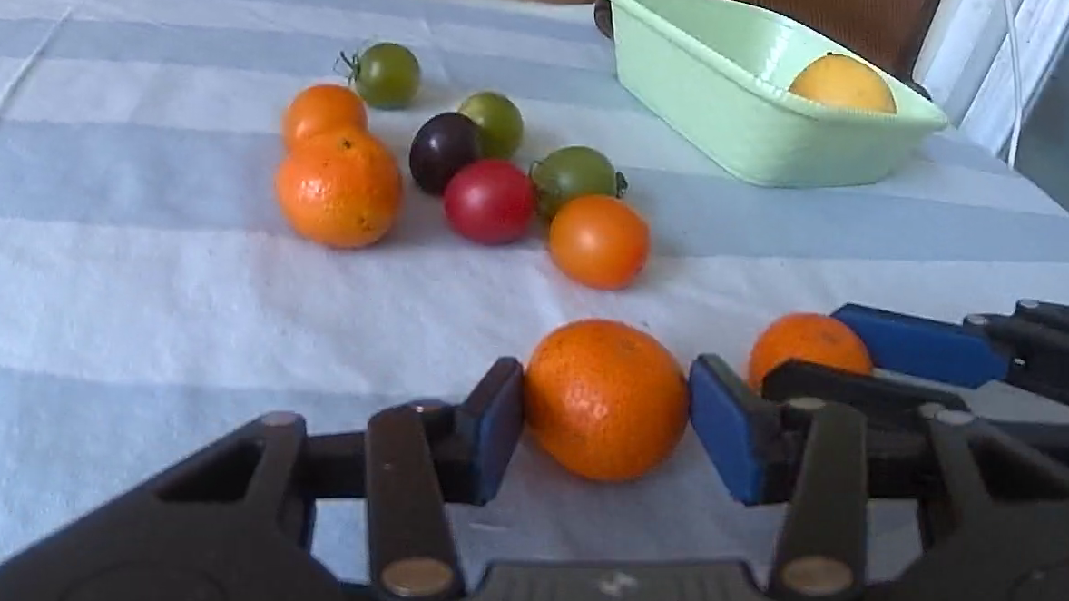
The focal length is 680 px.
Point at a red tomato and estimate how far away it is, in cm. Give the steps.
Location: (489, 201)
Edges: (442, 202), (534, 202)
Span in pixels = 534 - 442 = 92 px
Real span ~ 3.0 cm
Depth = focal length * real span / span in pixels = 680 * 3.0 / 92 = 22.2 cm
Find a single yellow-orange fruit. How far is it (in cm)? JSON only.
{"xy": [841, 85], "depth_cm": 33.6}
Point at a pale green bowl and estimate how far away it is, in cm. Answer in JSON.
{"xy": [691, 101], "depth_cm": 33.1}
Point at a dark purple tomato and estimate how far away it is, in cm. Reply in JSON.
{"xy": [444, 151], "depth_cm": 22.8}
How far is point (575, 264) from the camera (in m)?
0.212
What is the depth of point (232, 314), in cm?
16.0
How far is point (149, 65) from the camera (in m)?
0.247
